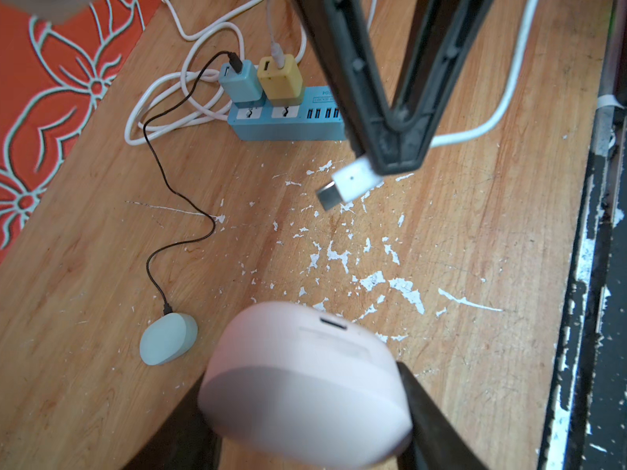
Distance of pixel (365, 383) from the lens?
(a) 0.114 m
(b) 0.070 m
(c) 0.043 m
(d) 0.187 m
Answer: (b) 0.070 m
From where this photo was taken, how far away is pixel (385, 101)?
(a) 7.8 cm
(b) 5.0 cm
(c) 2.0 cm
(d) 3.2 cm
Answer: (a) 7.8 cm
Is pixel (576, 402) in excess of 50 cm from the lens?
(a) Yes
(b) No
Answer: (b) No
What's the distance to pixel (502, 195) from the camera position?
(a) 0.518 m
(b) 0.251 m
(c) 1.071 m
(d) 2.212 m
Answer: (b) 0.251 m
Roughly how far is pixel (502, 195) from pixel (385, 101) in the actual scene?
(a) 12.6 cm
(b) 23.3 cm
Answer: (b) 23.3 cm
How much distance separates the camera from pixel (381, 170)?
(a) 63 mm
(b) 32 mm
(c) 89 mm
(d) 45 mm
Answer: (c) 89 mm
